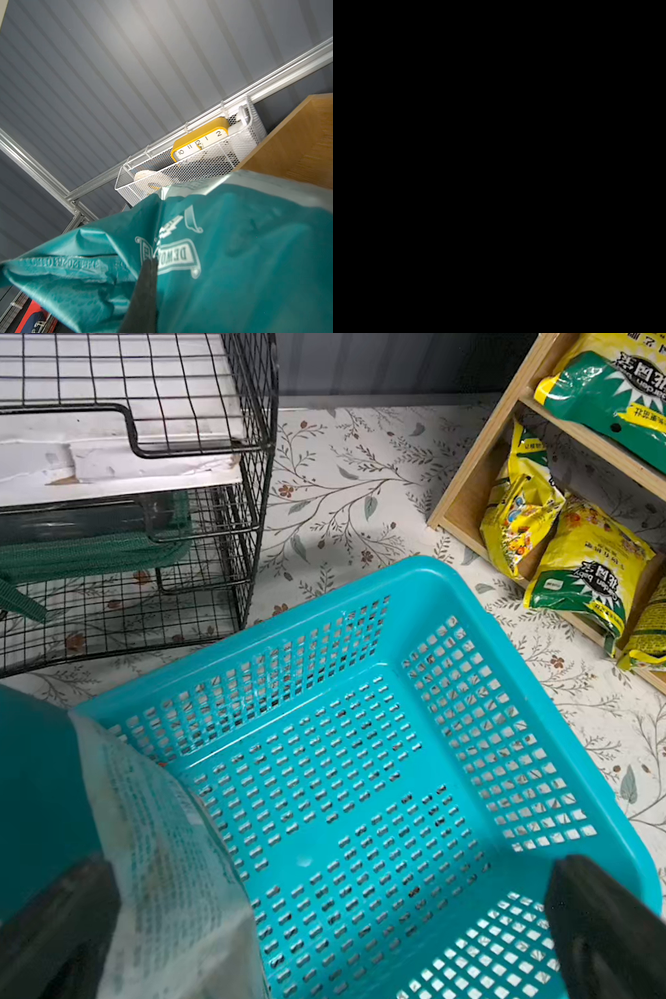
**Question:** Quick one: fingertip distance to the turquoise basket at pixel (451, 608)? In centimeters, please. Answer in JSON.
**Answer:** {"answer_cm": 26.9}

